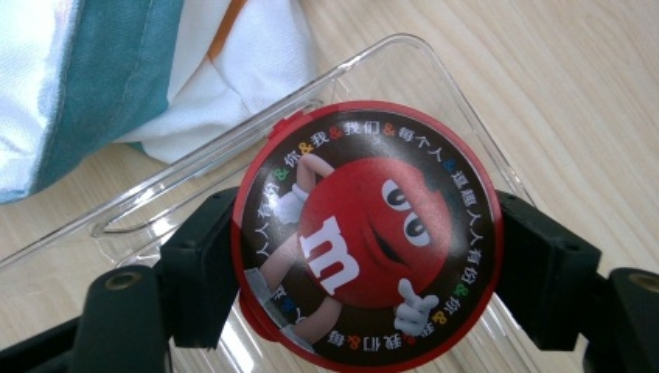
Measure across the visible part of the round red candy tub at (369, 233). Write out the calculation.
Real span: about 6.0 cm
Opposite edges: (233, 236), (501, 236)
Span in the image = 501 - 233 = 268 px
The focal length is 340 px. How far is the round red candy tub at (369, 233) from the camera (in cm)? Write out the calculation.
Distance = focal length * real span / span in the image = 340 * 6.0 / 268 = 7.6 cm
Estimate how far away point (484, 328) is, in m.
0.172
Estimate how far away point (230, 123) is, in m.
0.148
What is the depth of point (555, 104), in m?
0.190
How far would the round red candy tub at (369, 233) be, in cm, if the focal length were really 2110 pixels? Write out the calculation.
Distance = focal length * real span / span in the image = 2110 * 6.0 / 268 = 47.2 cm
